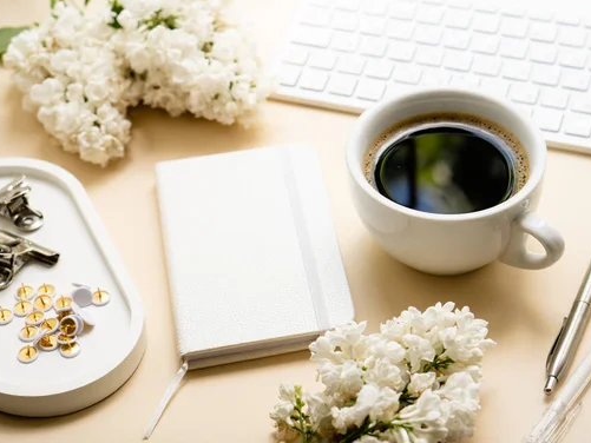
What's the actual width across the white ceramic coffee cup?
=> 0.100 meters.
what length is the black coffee
=> 0.088 meters.
What gripper opening do I need for the cup handle?
=> 0.031 meters.
0.2 meters: is the white notebook wider than that?
=> No.
How far away from the viewer does the black coffee sit?
=> 0.781 meters.
What depth does the camera see the silver pen at (x=583, y=304) at?
=> 0.759 meters.
